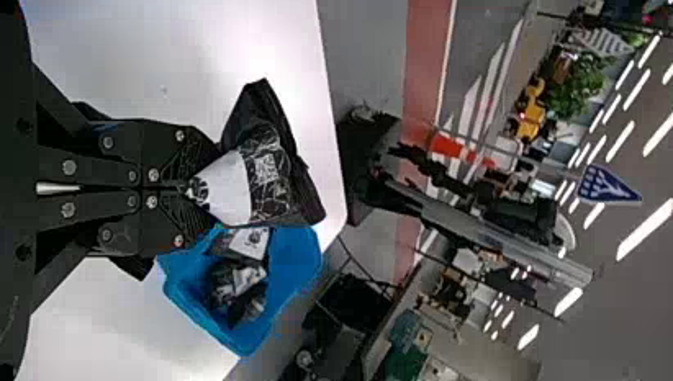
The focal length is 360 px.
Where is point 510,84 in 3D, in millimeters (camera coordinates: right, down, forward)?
(3492, -2148, 7101)

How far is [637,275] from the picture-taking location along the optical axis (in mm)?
4309

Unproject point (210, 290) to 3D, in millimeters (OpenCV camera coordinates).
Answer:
(-194, 154, 544)

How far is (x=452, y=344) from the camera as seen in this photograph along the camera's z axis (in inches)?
269.77

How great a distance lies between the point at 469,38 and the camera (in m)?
3.841

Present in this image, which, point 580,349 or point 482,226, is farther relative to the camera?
point 580,349

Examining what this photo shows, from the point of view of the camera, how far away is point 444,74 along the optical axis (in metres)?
3.626

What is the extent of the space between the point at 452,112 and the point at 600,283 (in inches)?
139.10

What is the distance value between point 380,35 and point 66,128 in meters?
2.348

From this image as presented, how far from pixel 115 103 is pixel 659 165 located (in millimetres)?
7129

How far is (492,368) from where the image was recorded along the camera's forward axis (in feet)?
20.900

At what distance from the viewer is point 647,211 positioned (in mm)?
4902

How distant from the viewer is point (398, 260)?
5427 millimetres

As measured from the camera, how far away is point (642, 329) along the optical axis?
366.8 cm

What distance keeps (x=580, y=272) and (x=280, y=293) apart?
1.667 meters

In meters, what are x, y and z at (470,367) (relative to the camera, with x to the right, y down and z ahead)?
(2.459, 3.246, 6.484)

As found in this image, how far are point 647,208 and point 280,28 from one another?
6.334m

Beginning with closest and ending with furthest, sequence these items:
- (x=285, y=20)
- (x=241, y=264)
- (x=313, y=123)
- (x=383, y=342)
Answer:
(x=285, y=20) < (x=241, y=264) < (x=313, y=123) < (x=383, y=342)

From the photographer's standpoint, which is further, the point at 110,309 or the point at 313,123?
the point at 313,123

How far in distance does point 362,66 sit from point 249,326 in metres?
1.894

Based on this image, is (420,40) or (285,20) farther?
(420,40)

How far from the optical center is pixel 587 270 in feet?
5.710

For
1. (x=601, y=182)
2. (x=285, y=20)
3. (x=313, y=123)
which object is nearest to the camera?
(x=285, y=20)
